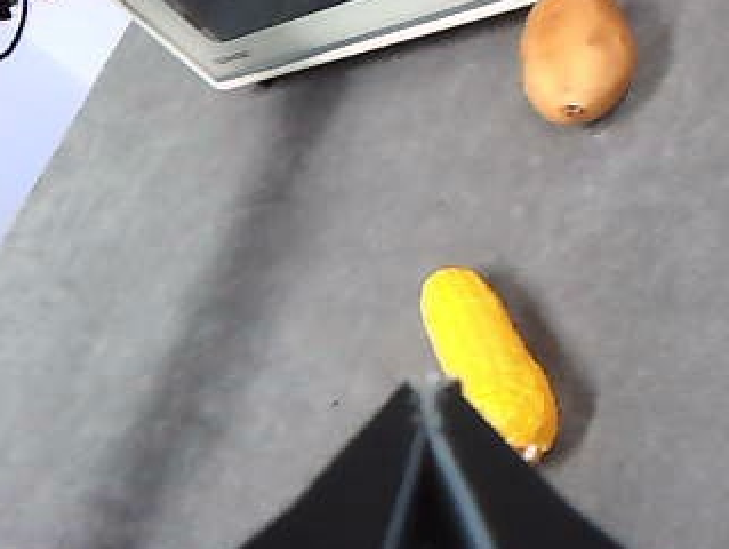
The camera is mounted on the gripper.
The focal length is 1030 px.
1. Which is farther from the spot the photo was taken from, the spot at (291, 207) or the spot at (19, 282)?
spot at (19, 282)
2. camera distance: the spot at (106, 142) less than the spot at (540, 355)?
no
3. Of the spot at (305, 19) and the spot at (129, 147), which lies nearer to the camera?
spot at (305, 19)
